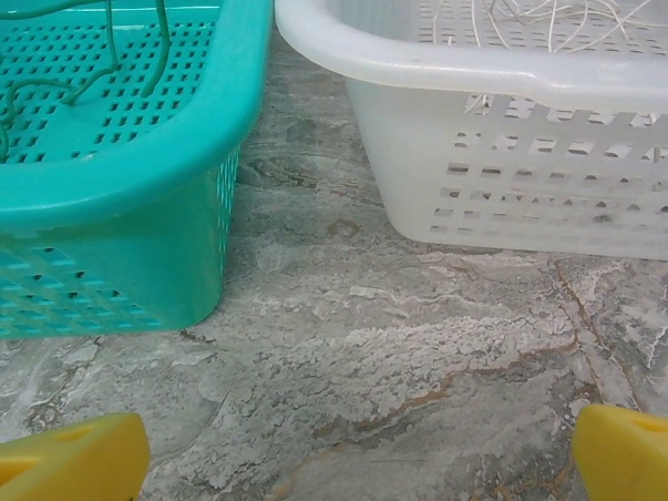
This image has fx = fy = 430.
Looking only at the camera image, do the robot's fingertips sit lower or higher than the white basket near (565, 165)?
The robot's fingertips are lower in the camera image.
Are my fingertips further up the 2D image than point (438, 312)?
No.
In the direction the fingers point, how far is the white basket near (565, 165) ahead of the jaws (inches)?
2.0 inches in the pointing direction.
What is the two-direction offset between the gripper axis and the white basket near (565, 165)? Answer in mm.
Go 58 millimeters to the right and 46 millimeters up.
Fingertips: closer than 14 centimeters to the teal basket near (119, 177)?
Yes
